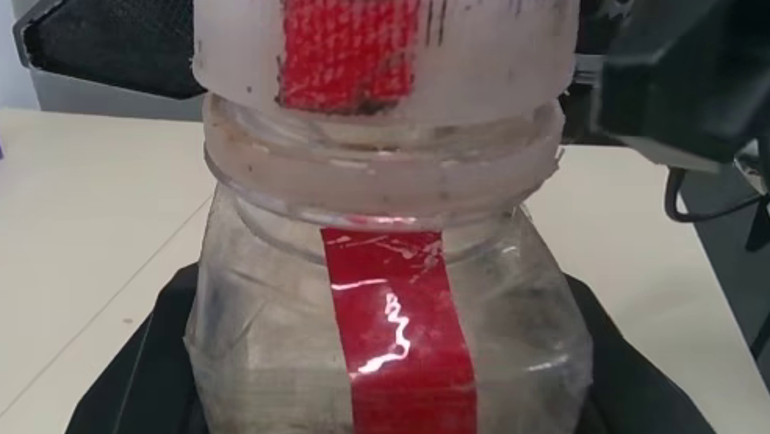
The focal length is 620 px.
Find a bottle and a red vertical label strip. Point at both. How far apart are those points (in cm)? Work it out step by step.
Bottle: pixel (390, 343), depth ≈ 5.7 cm
Red vertical label strip: pixel (410, 372), depth ≈ 5.6 cm
Difference across the image ≈ 0.3 cm
Depth difference = 5.7 - 5.6 = 0.1 cm
Straight-line distance = sqrt(difference across the image^2 + depth difference^2) = sqrt(0.3^2 + 0.1^2) = 0.3 cm
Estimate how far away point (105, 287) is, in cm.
42.3
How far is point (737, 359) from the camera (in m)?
0.324
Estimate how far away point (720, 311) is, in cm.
35.6
